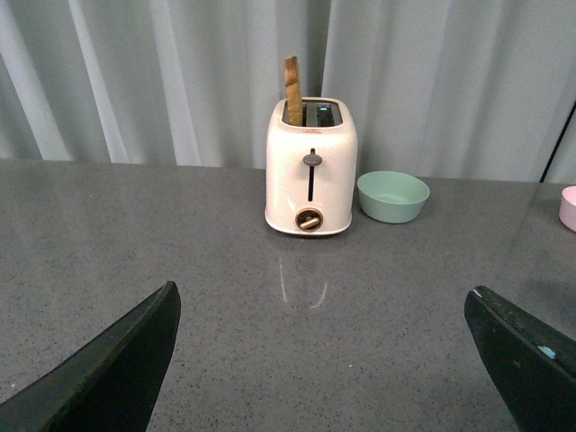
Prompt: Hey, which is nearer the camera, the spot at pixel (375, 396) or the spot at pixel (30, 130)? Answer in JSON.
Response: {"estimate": "spot at pixel (375, 396)"}

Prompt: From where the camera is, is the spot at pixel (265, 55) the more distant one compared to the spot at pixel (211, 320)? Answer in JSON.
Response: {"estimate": true}

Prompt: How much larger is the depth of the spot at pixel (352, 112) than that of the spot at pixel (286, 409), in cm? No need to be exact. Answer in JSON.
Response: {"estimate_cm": 39}

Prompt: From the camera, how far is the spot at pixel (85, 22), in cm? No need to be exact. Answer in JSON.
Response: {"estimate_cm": 62}

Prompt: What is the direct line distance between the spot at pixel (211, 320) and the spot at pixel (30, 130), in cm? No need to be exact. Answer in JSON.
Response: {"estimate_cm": 69}

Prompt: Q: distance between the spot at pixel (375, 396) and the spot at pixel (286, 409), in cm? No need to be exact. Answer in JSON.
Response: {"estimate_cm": 8}

